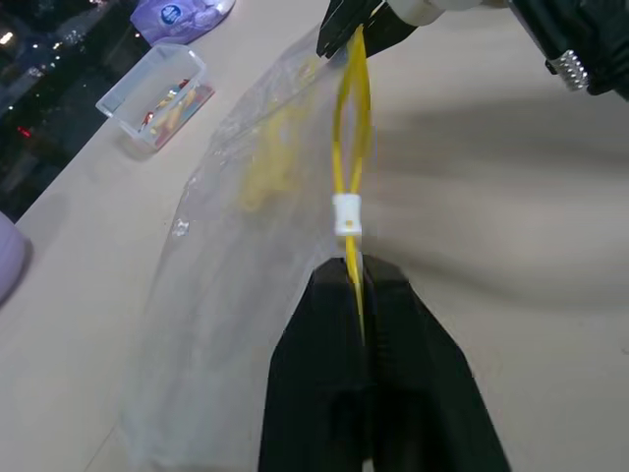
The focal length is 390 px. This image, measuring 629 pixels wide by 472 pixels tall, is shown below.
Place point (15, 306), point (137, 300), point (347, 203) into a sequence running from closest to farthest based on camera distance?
point (347, 203)
point (137, 300)
point (15, 306)

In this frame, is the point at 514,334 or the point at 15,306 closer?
the point at 514,334

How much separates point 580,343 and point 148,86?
46.9 cm

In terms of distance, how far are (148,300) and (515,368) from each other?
20.1cm

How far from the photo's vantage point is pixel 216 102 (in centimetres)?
37.4

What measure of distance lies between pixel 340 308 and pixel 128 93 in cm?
45.6

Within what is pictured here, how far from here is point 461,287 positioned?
0.484 ft

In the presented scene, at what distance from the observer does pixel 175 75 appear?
1.427 ft

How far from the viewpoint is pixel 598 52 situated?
102mm

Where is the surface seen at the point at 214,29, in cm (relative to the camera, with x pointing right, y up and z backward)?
(-12.9, 27.3, -50.5)

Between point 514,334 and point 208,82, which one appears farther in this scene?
point 208,82

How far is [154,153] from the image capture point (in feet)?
1.254

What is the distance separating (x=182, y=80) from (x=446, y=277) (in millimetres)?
385

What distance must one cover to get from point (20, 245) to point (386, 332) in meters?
0.394

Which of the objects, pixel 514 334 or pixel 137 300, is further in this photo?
pixel 137 300

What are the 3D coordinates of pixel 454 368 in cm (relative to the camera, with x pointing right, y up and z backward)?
(2.4, -2.2, -6.4)

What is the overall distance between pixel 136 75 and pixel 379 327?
1.526 ft

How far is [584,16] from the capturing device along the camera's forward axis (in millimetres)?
99

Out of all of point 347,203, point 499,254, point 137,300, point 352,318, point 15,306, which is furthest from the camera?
point 15,306

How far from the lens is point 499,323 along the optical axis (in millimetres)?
133

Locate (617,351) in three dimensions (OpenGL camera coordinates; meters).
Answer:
(0.090, -0.034, -0.112)

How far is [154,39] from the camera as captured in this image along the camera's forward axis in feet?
1.737

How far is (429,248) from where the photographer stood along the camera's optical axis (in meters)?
0.164
